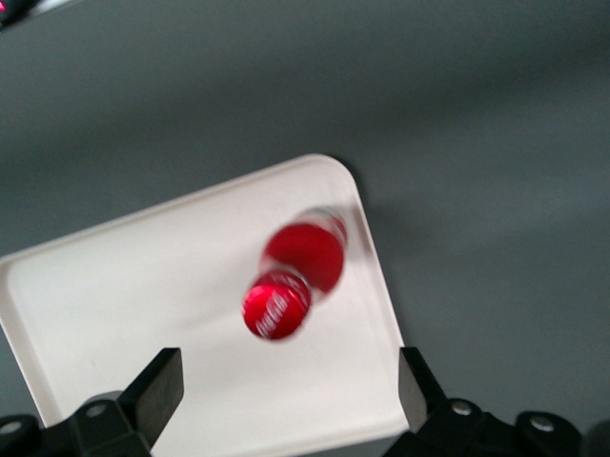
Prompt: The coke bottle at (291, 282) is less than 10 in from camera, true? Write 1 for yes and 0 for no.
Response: 1

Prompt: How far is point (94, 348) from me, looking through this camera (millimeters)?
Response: 364 mm or so.

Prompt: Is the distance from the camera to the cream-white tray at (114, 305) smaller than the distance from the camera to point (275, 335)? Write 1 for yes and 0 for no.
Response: 0

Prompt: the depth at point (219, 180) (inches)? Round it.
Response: It's roughly 13 in from the lens.

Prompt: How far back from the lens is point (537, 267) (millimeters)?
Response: Roughly 310 mm.

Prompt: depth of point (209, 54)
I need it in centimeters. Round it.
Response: Looks like 31 cm.

